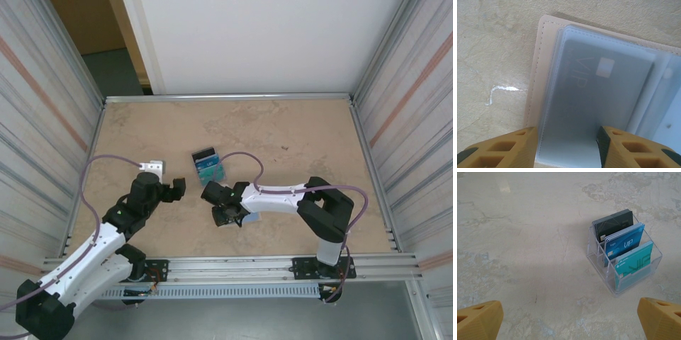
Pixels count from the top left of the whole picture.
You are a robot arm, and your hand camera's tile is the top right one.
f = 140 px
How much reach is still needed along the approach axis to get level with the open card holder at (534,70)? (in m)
around 0.020 metres
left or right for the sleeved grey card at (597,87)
right
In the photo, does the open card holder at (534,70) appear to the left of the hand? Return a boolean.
true
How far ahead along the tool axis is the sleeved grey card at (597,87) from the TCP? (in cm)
around 0.9 centimetres
